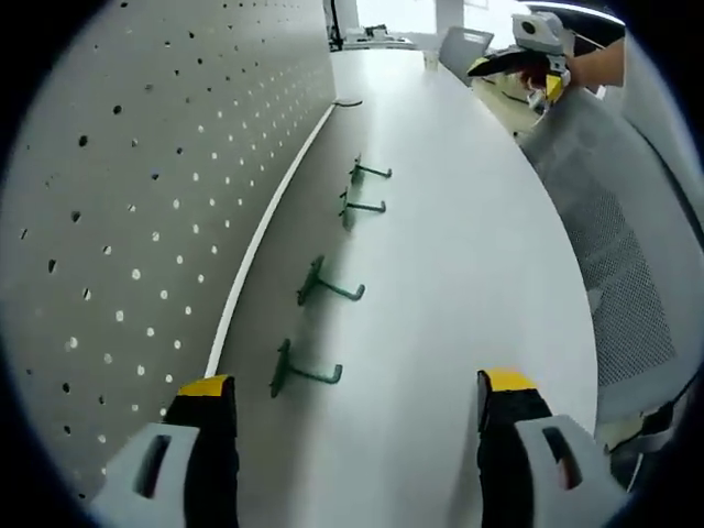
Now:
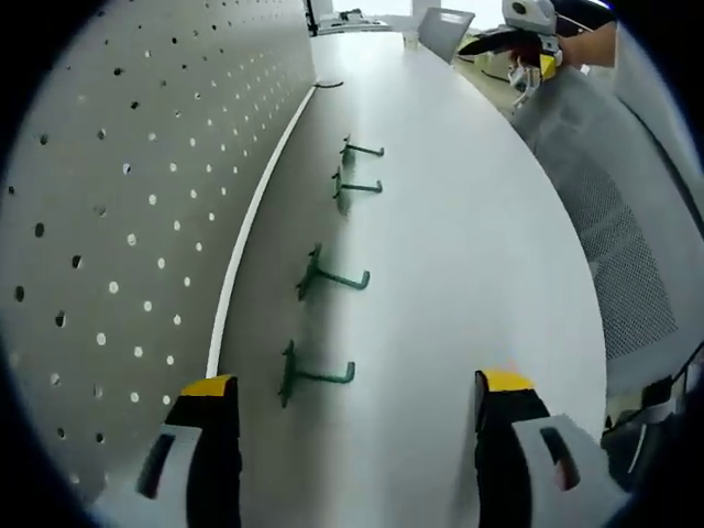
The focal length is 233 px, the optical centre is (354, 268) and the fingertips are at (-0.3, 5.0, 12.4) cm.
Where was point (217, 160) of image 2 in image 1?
[235, 172]
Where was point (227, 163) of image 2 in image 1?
[244, 176]
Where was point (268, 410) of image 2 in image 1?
[259, 399]
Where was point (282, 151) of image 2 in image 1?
[296, 169]
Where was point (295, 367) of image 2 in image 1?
[288, 363]
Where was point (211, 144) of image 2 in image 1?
[230, 158]
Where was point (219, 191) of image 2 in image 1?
[236, 202]
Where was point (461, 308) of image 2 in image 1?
[450, 324]
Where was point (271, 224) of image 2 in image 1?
[278, 239]
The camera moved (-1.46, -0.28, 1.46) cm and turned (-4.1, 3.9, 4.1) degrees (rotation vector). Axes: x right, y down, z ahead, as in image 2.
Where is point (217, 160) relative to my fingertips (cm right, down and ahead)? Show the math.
Match in image 1: (235, 172)
Lens distortion: too large to triangulate
Depth by eye ≈ 14.1 cm
Right of the camera ≈ -10.5 cm
Down from the camera ≈ -8.3 cm
Offset = (right, down, depth) - fingertips = (-10.5, -8.3, 14.1) - (-0.3, 5.0, 12.4) = (-10.2, -13.3, 1.7) cm
Would the fingertips close on that exact spot? no
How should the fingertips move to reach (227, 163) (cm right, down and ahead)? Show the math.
Match in image 1: (244, 176)
Lens distortion: too large to triangulate
Depth by eye ≈ 15.4 cm
Right of the camera ≈ -10.3 cm
Down from the camera ≈ -8.5 cm
Offset = (right, down, depth) - fingertips = (-10.3, -8.5, 15.4) - (-0.3, 5.0, 12.4) = (-10.0, -13.5, 3.0) cm
Would the fingertips close on that exact spot? no
